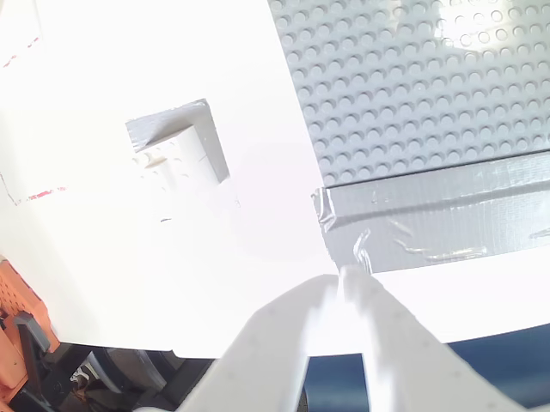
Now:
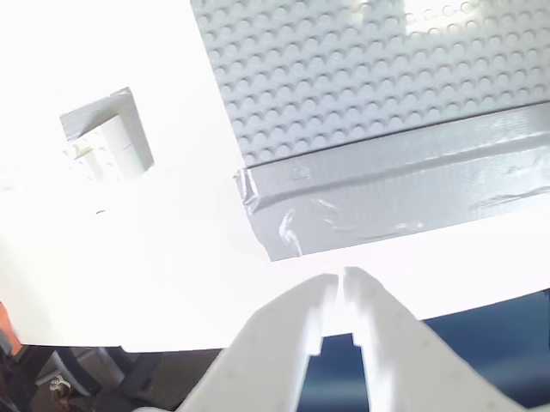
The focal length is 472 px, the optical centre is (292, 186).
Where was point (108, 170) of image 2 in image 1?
[182, 182]
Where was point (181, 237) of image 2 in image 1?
[251, 250]
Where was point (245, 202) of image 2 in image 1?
[321, 221]
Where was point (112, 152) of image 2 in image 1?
[187, 164]
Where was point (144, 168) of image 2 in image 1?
[219, 180]
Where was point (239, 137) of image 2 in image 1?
[320, 158]
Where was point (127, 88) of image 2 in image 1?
[203, 100]
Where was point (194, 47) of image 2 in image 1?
[278, 65]
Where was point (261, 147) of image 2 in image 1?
[342, 168]
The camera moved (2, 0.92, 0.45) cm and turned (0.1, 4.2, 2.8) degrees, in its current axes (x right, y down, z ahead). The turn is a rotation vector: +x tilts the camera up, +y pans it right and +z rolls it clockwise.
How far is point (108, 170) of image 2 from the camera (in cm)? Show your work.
In image 1: (182, 182)
Lens distortion: too large to triangulate
Estimated depth ≈ 20.7 cm
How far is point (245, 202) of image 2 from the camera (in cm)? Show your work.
In image 1: (321, 221)
Lens distortion: small
With the camera's turn undone = (321, 221) rotated by (-0.1, -4.2, -2.8) degrees = (288, 221)
Shift in x = 288 - 245 = 43 px
Pixels from centre = 288 - 292 = -4 px
Depth = (focal length · move right - pixels from centre · move ahead) / shift = (472 · 2 - (-4) · 0.45) / 43 = (944 - (-1.8)) / 43 = 945.8 / 43 = 22.0 cm
